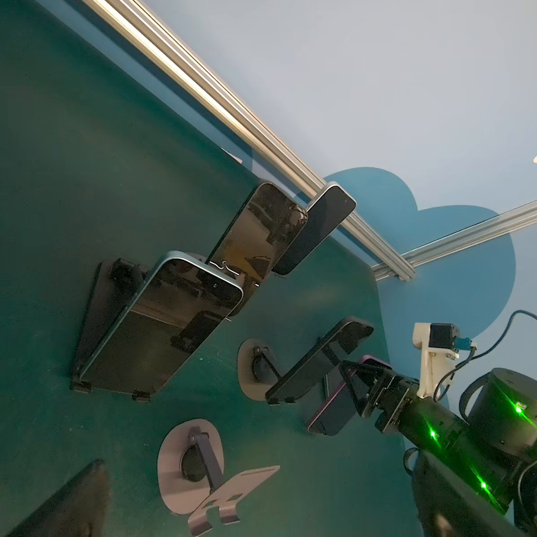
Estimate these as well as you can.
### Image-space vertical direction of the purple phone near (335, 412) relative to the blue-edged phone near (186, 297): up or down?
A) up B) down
B

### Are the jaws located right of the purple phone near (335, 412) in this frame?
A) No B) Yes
A

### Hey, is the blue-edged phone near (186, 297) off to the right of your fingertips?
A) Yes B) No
B

